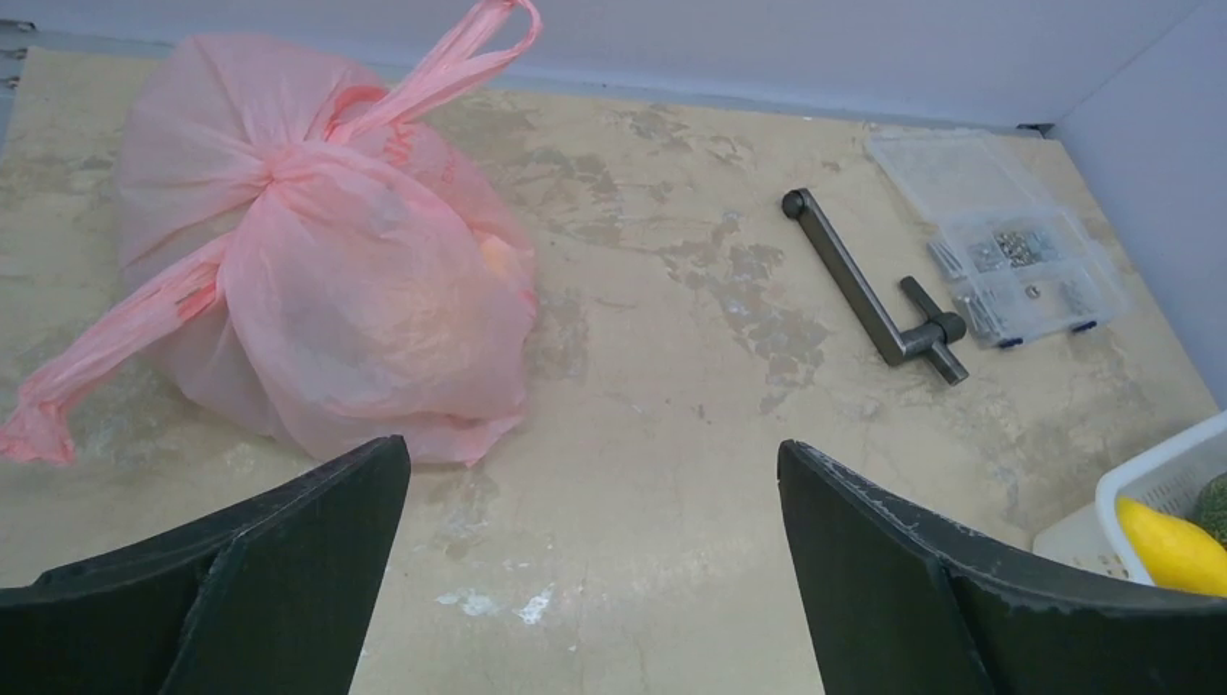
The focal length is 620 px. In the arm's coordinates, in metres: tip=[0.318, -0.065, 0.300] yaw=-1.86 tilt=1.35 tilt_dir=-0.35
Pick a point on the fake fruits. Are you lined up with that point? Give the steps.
Fake fruits: at (497, 261)
Where the gripper would land if lowered straight down: (487, 603)
Error right in the image ~ -0.021 m
Error up in the image ~ 0.200 m
Image right, in the arm's axes = (cos(yaw), sin(yaw)) = (cos(-1.86), sin(-1.86)) = (-0.285, -0.958)
Image up, in the arm's axes = (-sin(yaw), cos(yaw)) = (0.958, -0.285)
Move = error right * image right + error up * image up = -0.021 * (-0.285, -0.958) + 0.200 * (0.958, -0.285) = (0.198, -0.037) m
Goal = tip + move = (0.318, -0.065) + (0.198, -0.037) = (0.516, -0.102) m
Distance to move = sqrt(0.198**2 + (-0.037)**2) = 0.201 m
Lined up (within 0.02 m)? 0.201 >= 0.02, so no
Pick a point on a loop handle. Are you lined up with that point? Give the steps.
Loop handle: at (466, 51)
Where the gripper would land if lowered straight down: (487, 603)
Error right in the image ~ -0.057 m
Error up in the image ~ 0.291 m
Image right, in the arm's axes = (cos(yaw), sin(yaw)) = (cos(-1.86), sin(-1.86)) = (-0.285, -0.958)
Image up, in the arm's axes = (-sin(yaw), cos(yaw)) = (0.958, -0.285)
Move = error right * image right + error up * image up = -0.057 * (-0.285, -0.958) + 0.291 * (0.958, -0.285) = (0.295, -0.028) m
Goal = tip + move = (0.318, -0.065) + (0.295, -0.028) = (0.613, -0.093) m
Distance to move = sqrt(0.295**2 + (-0.028)**2) = 0.296 m
Lined up (within 0.02 m)? 0.296 >= 0.02, so no
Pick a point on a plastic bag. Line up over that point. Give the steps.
Plastic bag: at (333, 275)
Where the gripper would land if lowered straight down: (487, 603)
Error right in the image ~ -0.106 m
Error up in the image ~ 0.146 m
Image right, in the arm's axes = (cos(yaw), sin(yaw)) = (cos(-1.86), sin(-1.86)) = (-0.285, -0.958)
Image up, in the arm's axes = (-sin(yaw), cos(yaw)) = (0.958, -0.285)
Move = error right * image right + error up * image up = -0.106 * (-0.285, -0.958) + 0.146 * (0.958, -0.285) = (0.170, 0.060) m
Goal = tip + move = (0.318, -0.065) + (0.170, 0.060) = (0.488, -0.005) m
Distance to move = sqrt(0.170**2 + 0.060**2) = 0.180 m
Lined up before moving (within 0.02 m)? 0.180 >= 0.02, so no
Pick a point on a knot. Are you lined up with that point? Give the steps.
Knot: at (275, 173)
Where the gripper would land if lowered straight down: (487, 603)
Error right in the image ~ -0.147 m
Error up in the image ~ 0.198 m
Image right, in the arm's axes = (cos(yaw), sin(yaw)) = (cos(-1.86), sin(-1.86)) = (-0.285, -0.958)
Image up, in the arm's axes = (-sin(yaw), cos(yaw)) = (0.958, -0.285)
Move = error right * image right + error up * image up = -0.147 * (-0.285, -0.958) + 0.198 * (0.958, -0.285) = (0.232, 0.084) m
Goal = tip + move = (0.318, -0.065) + (0.232, 0.084) = (0.550, 0.019) m
Distance to move = sqrt(0.232**2 + 0.084**2) = 0.247 m
Lined up (within 0.02 m)? 0.247 >= 0.02, so no
